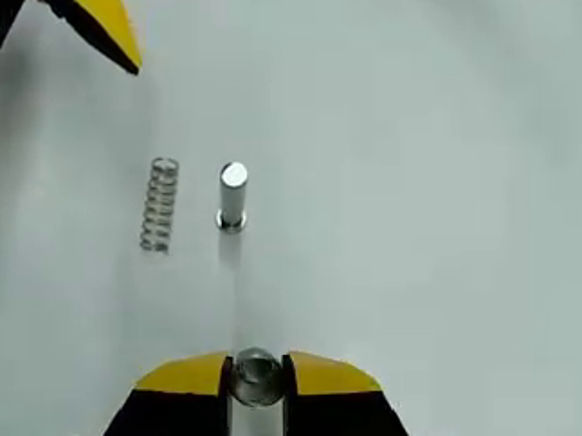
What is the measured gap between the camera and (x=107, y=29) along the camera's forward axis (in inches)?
5.50

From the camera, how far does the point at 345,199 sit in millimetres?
231

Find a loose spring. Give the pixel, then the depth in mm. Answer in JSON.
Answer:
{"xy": [161, 206], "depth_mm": 207}

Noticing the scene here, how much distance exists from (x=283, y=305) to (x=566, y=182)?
27.6 centimetres

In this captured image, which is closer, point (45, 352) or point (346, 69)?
point (45, 352)

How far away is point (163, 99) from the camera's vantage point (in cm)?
23.6

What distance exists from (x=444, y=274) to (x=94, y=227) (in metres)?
0.211

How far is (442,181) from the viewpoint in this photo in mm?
250

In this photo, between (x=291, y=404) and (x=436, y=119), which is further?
(x=436, y=119)

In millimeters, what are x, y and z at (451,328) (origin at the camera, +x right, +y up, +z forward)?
(99, -68, 213)

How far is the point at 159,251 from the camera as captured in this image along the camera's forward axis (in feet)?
0.655

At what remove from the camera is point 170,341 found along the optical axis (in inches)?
7.24

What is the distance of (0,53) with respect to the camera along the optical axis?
0.231 m

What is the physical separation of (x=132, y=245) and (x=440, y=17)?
348 millimetres

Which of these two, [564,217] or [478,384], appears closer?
[478,384]

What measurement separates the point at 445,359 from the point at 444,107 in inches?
7.35

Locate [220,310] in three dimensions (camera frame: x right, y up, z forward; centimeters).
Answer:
(-3.6, -4.9, 19.4)

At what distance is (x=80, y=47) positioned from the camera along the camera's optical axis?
0.797 ft
